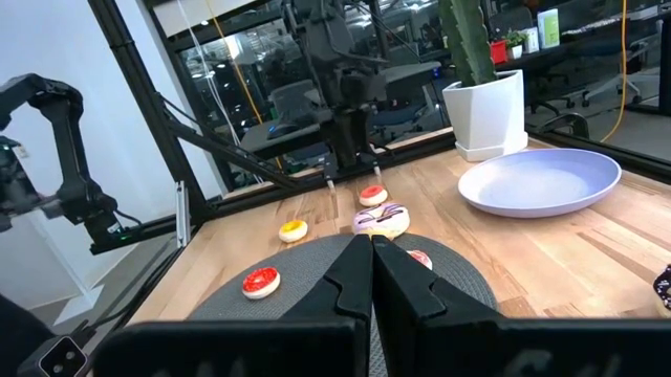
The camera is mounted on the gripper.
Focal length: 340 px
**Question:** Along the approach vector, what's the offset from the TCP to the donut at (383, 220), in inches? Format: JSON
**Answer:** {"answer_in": 13.0}

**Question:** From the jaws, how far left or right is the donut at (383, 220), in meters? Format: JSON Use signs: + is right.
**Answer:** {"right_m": 0.046}

